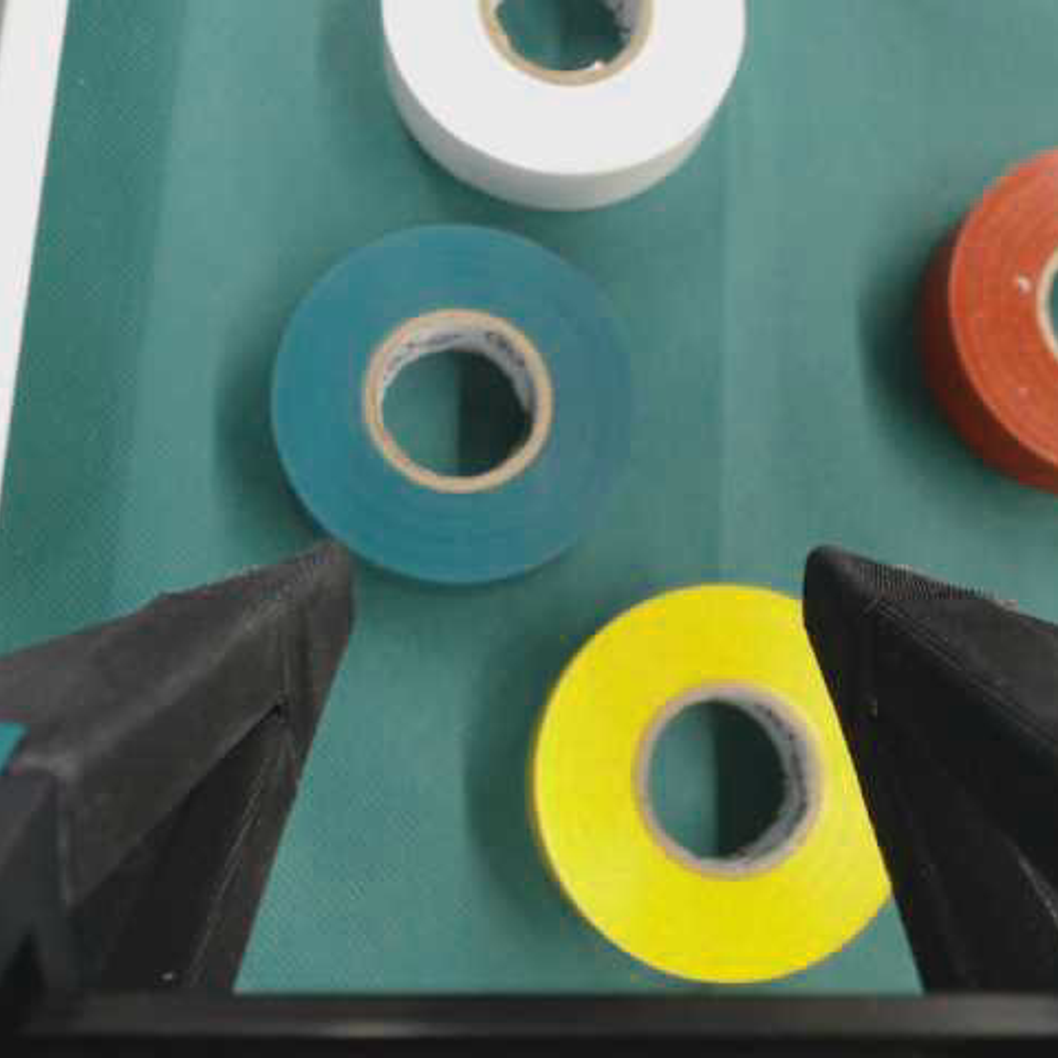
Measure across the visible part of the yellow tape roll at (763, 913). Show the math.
Physical size ~ 7.1 cm
Opposite edges: (632, 610), (755, 978)
Size in pixels = sqrt((755 - 632)**2 + (978 - 610)**2) = 388 px
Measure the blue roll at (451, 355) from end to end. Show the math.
Physical size ~ 7.1 cm
Opposite edges: (451, 228), (451, 583)
Size in pixels = 583 - 228 = 355 px
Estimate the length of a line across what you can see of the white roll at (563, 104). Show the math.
Physical size ~ 6.6 cm
Opposite edges: (397, 104), (719, 104)
Size in pixels = 719 - 397 = 322 px
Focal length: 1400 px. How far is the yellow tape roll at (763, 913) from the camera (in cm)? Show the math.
Depth = focal length * physical size / size in pixels = 1400 * 7.1 / 388 = 25.6 cm
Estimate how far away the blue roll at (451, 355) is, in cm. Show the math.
Depth = focal length * physical size / size in pixels = 1400 * 7.1 / 355 = 28.0 cm
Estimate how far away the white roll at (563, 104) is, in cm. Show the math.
Depth = focal length * physical size / size in pixels = 1400 * 6.6 / 322 = 28.7 cm
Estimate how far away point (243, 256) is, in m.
0.291
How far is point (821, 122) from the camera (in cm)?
31.3
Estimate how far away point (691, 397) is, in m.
0.298
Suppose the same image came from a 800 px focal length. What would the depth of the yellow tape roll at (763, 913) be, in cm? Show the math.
Depth = focal length * physical size / size in pixels = 800 * 7.1 / 388 = 14.6 cm
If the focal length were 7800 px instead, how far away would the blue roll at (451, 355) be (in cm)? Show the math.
Depth = focal length * physical size / size in pixels = 7800 * 7.1 / 355 = 156.0 cm
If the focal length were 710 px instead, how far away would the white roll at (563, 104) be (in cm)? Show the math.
Depth = focal length * physical size / size in pixels = 710 * 6.6 / 322 = 14.6 cm
